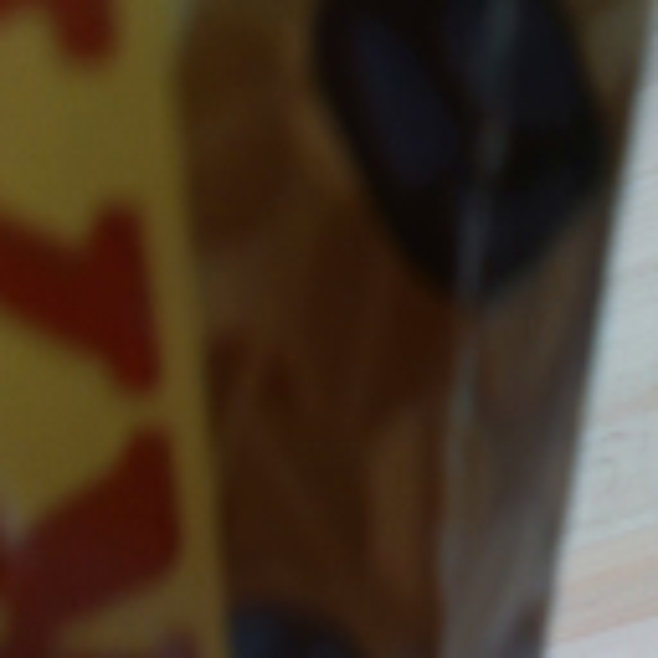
### For this image, determine the depth of pixel x=593, y=434. Answer in cm.
19.3

### Say the depth of pixel x=588, y=475. Answer in cm.
19.9

### Measure the straight-line distance from pixel x=588, y=475 to pixel x=593, y=434. Answer in cm.
1.2

